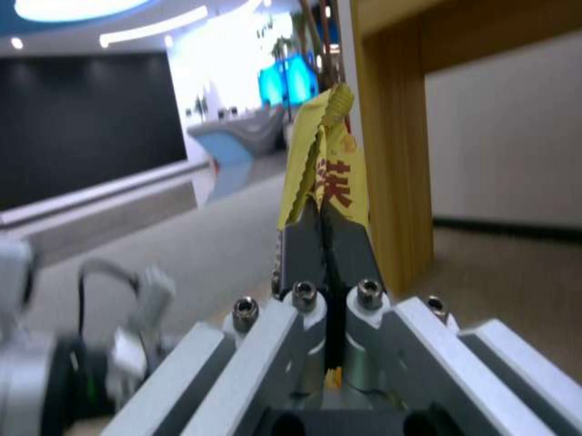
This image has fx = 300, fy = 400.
measured distance the surface at (216, 128) to the surface at (473, 90) (feet): 14
distance the surface at (271, 117) to the surface at (187, 166) (feet): 5
spatial distance the surface at (442, 163) to the surface at (396, 226) (feet): 2
